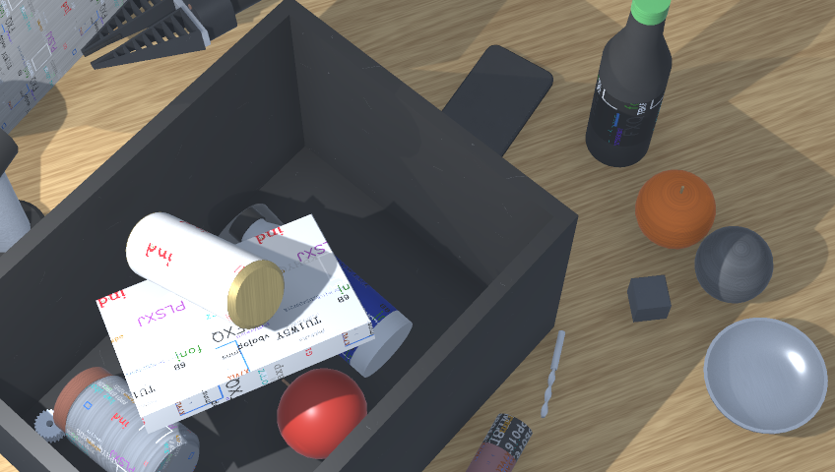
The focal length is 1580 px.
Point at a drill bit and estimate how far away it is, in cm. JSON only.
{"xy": [553, 369], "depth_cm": 136.4}
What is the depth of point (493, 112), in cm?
147.2
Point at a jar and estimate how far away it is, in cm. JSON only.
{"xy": [119, 428], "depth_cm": 123.7}
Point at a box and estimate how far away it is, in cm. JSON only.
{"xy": [224, 356], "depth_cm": 117.6}
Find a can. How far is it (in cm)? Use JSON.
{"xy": [206, 269], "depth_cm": 114.8}
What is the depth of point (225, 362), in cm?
117.1
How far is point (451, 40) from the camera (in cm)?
151.6
